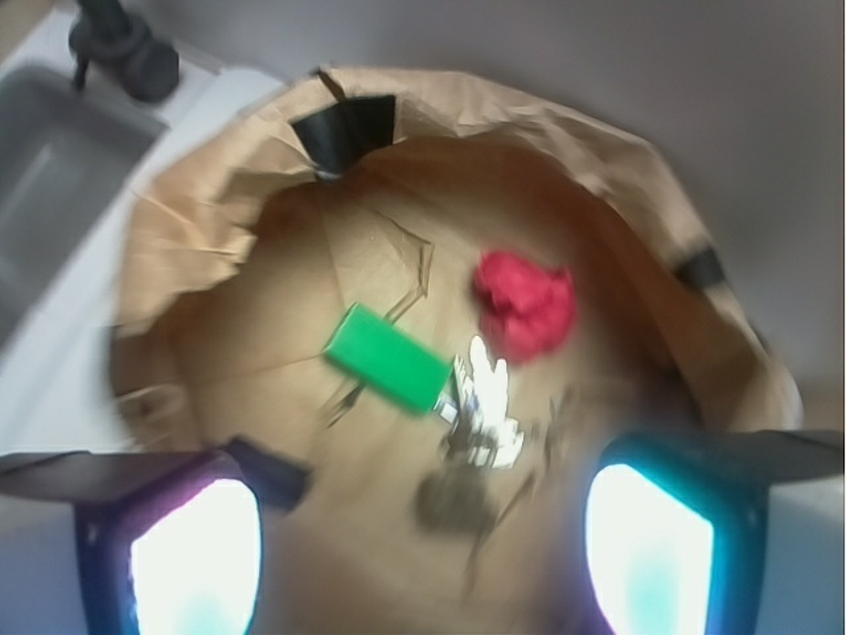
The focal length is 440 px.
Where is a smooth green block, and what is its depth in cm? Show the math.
Pixel: (374, 351)
Edge pixels: (339, 328), (440, 393)
Size in pixels = sqrt((440 - 339)^2 + (393 - 328)^2) = 120 px
Physical size ≈ 6.1 cm
Depth = focal length * physical size / size in pixels = 440 * 6.1 / 120 = 22.4 cm
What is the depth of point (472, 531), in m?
0.221
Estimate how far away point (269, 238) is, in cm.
23.4
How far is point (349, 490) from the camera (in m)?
0.221
